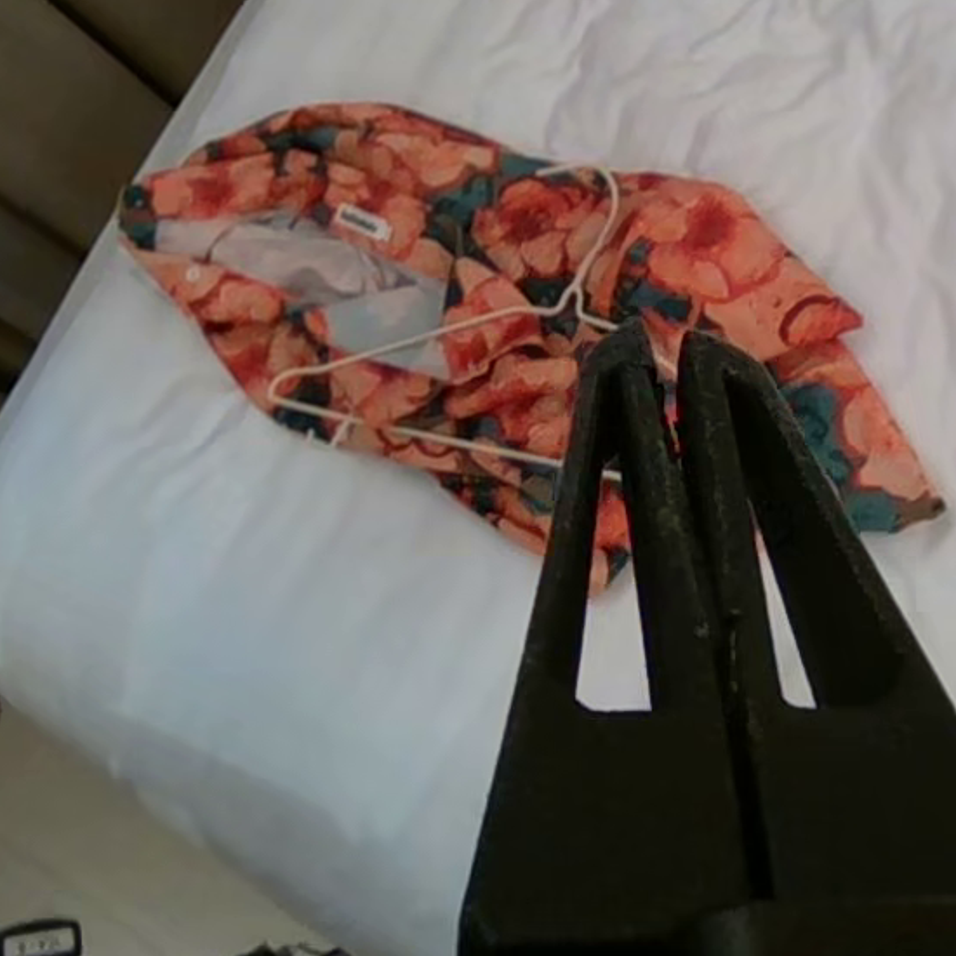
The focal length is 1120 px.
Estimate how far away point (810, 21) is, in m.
0.840
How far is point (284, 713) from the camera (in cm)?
76.6
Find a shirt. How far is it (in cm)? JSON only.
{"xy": [511, 301], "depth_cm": 78.9}
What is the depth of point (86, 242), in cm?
127.9
